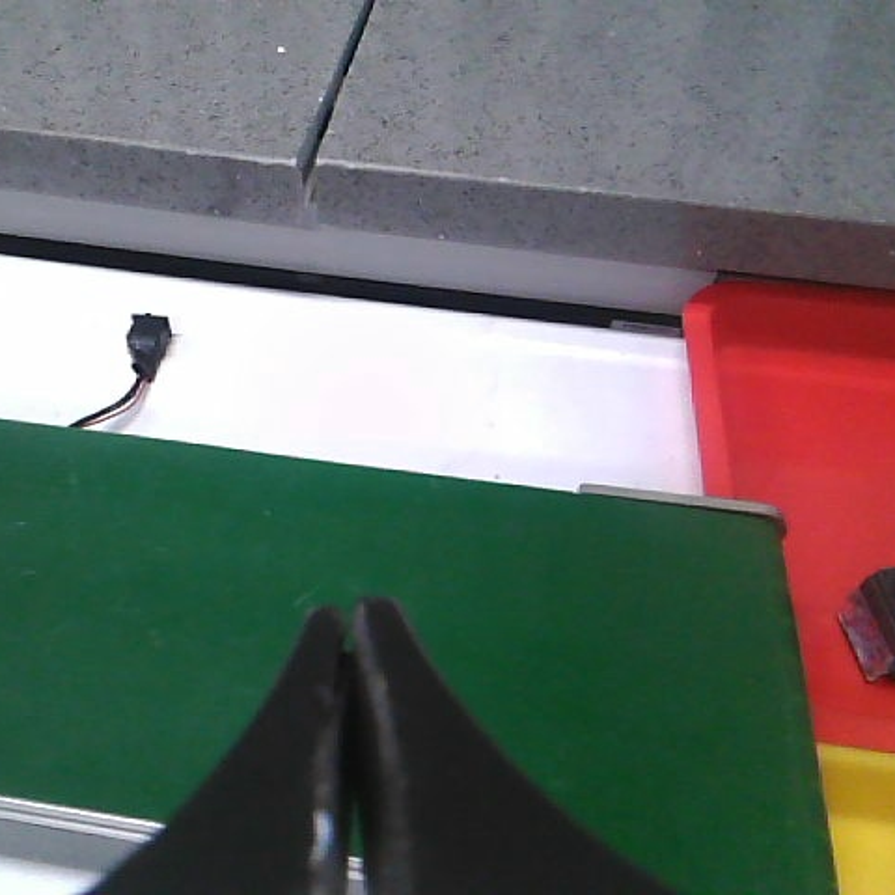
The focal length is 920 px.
1. Suppose you drive the end effector forward by 81 mm. Would you still come up short of the yellow tray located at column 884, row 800?
Yes
2. Relative to my fingertips, how far to the side is the yellow tray?
195 mm right
